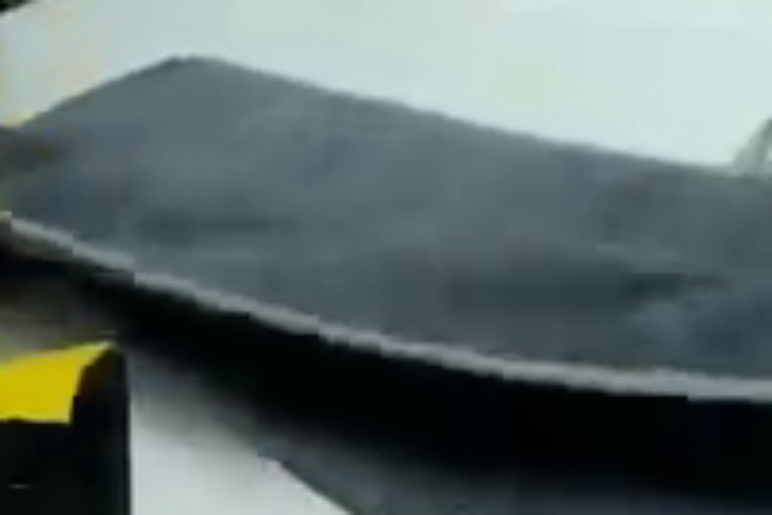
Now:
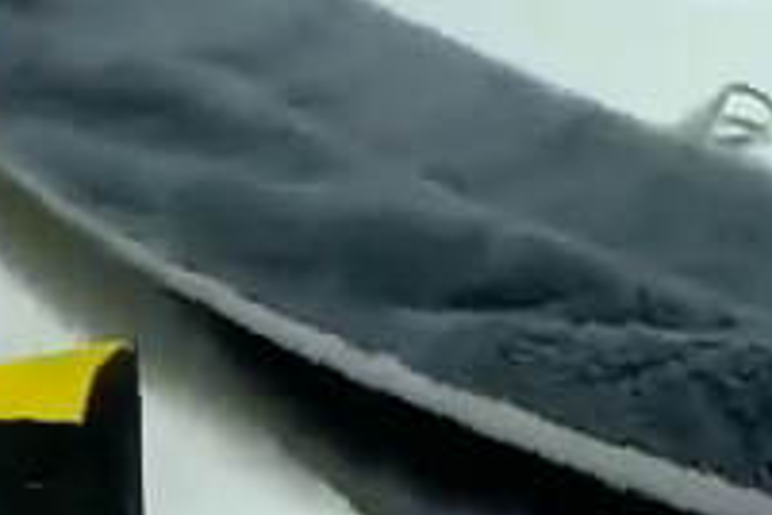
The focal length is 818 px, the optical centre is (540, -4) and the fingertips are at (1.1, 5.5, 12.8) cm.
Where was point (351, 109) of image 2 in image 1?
[397, 208]
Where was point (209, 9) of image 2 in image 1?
[234, 140]
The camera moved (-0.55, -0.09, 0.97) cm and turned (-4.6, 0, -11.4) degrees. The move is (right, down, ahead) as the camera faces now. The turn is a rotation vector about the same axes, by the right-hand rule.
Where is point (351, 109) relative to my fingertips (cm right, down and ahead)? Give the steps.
Same point in image 1: (397, 208)
Lens distortion: too large to triangulate
Depth ≈ 27.6 cm
Right of the camera ≈ -6.5 cm
Down from the camera ≈ 3.9 cm
From the fingertips = (right, down, depth) - fingertips = (-6.5, 3.9, 27.6) - (1.1, 5.5, 12.8) = (-7.6, -1.6, 14.8) cm
Would the fingertips close on that exact spot? no
